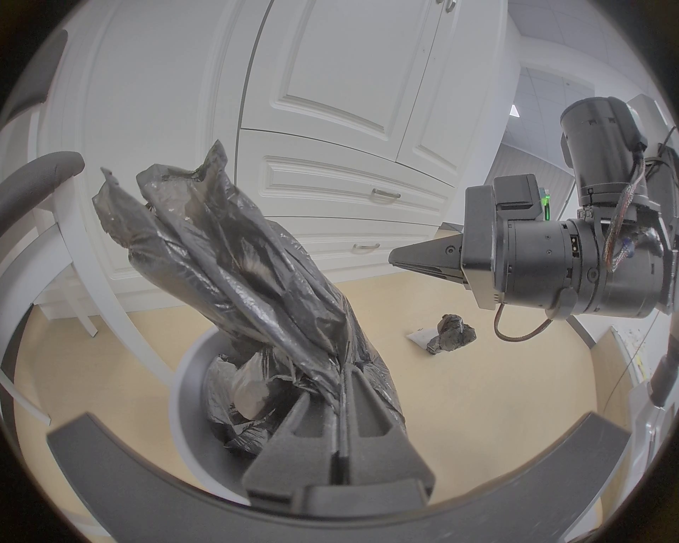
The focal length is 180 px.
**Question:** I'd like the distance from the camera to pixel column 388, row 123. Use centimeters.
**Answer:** Looks like 37.2 cm.

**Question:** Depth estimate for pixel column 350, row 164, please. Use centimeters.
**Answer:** About 40.5 cm from the camera.

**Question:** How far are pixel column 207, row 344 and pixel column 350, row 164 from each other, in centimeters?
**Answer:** ~45.0 cm

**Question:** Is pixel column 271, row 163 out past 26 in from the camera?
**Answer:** No.

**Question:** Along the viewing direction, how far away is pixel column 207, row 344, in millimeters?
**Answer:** It's about 170 mm away.

